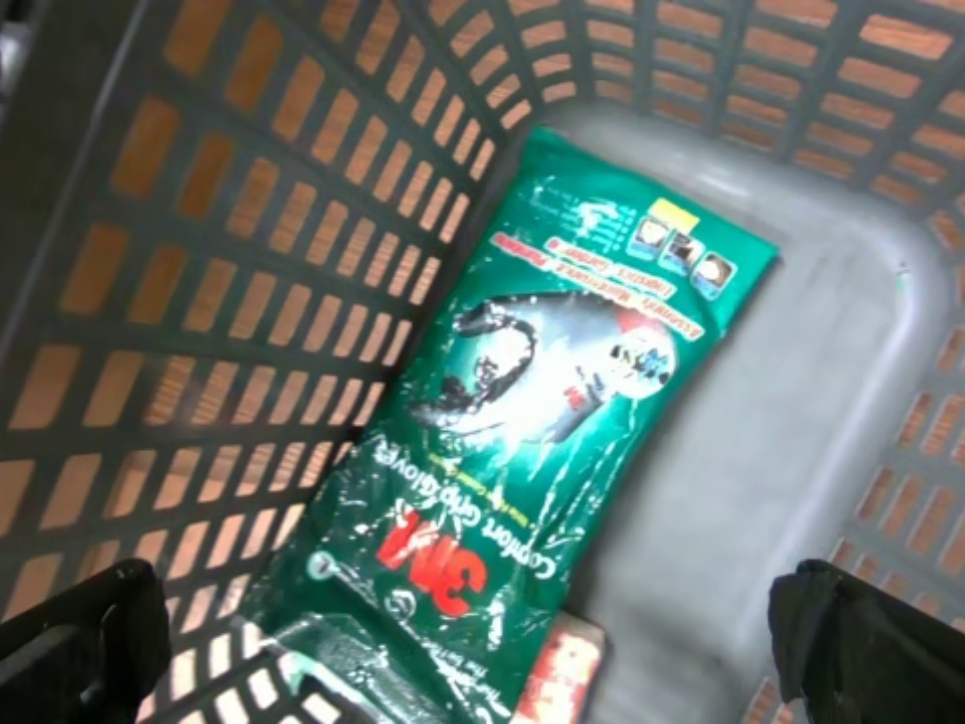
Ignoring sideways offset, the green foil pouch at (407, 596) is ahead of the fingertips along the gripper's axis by 164 mm.
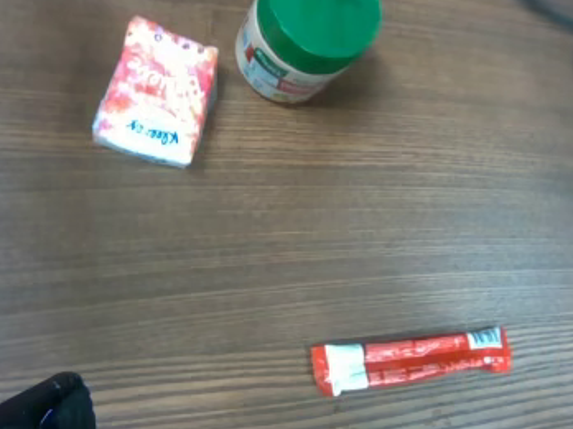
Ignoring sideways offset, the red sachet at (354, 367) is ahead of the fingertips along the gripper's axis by 198 mm.
